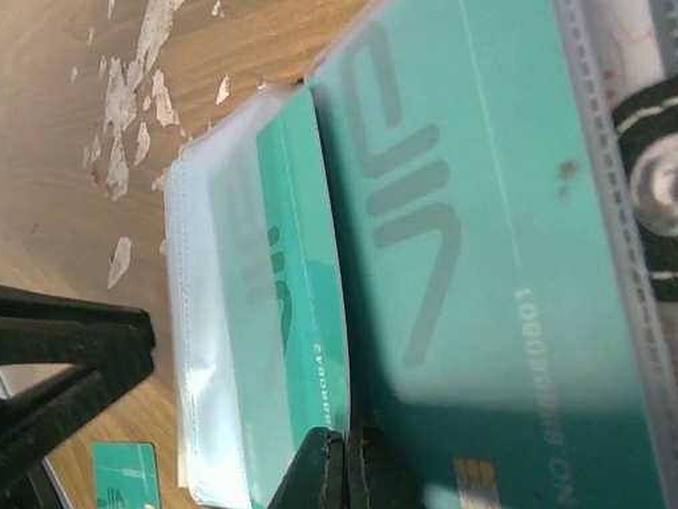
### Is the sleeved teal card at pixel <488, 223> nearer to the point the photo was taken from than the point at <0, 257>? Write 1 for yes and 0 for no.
1

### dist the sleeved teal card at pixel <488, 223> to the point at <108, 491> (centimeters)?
24.0

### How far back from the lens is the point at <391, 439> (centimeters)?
8.5

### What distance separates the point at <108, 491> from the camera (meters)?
0.236

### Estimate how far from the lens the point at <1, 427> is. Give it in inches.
5.9

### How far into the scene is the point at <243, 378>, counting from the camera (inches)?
4.6

